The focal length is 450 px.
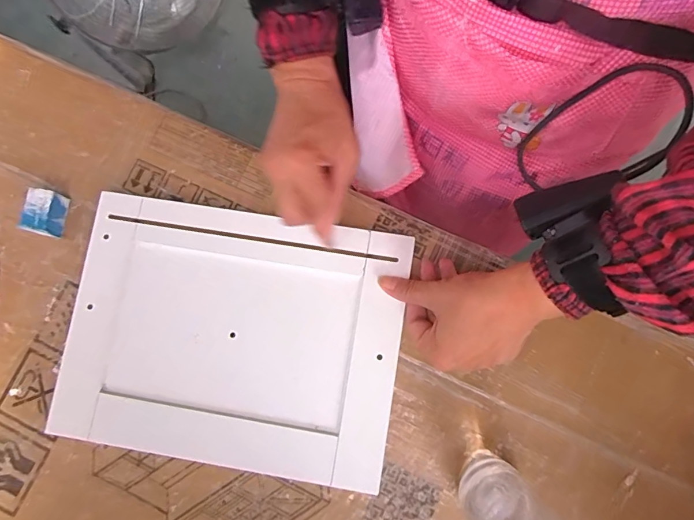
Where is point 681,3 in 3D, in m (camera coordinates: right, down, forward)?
(0.180, -0.138, 0.242)

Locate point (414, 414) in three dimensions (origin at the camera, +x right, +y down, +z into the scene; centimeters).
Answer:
(5.8, 13.2, 38.5)

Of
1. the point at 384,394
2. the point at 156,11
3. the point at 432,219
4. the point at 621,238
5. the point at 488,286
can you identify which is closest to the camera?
the point at 621,238

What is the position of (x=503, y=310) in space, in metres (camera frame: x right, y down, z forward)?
(0.109, 0.035, 0.313)

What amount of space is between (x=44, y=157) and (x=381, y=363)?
1.247 ft

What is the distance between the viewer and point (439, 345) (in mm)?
342

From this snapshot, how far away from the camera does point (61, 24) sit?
1035mm

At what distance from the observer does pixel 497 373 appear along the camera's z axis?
0.386 m

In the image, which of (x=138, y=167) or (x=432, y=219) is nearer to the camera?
(x=138, y=167)

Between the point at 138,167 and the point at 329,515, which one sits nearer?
the point at 329,515

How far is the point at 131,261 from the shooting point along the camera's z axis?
405 mm

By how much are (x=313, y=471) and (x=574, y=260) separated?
0.260m

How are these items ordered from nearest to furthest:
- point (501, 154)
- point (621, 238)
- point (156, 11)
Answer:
point (621, 238), point (501, 154), point (156, 11)

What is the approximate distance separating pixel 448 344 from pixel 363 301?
0.286 ft

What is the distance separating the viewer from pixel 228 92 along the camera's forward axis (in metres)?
1.341

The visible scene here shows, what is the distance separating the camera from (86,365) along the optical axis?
1.285 feet

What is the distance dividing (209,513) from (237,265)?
0.691 feet

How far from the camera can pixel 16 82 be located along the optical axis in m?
0.451

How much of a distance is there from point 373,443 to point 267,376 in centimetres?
10.6

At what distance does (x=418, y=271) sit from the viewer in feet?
1.295

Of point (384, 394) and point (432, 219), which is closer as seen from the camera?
point (384, 394)

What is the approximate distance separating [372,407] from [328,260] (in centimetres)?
12.9

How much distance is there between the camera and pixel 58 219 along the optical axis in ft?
1.366
